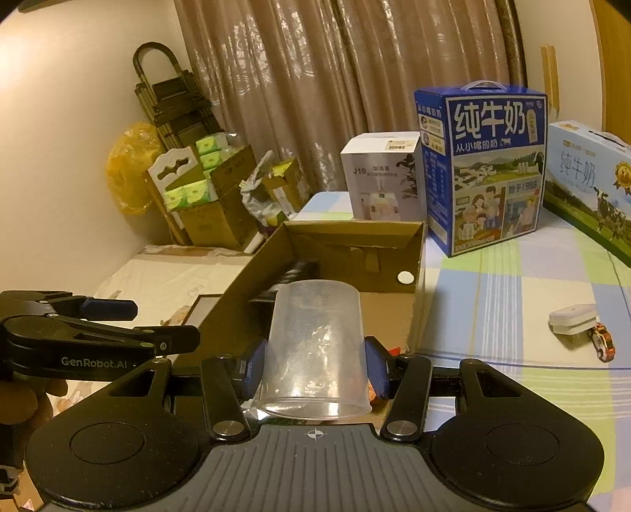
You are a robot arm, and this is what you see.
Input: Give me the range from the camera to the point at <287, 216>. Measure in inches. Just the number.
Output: 48.2
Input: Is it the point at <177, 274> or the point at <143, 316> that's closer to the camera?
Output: point at <143, 316>
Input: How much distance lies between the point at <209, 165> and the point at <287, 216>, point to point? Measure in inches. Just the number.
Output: 22.0
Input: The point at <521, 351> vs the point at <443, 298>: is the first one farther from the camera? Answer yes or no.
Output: No
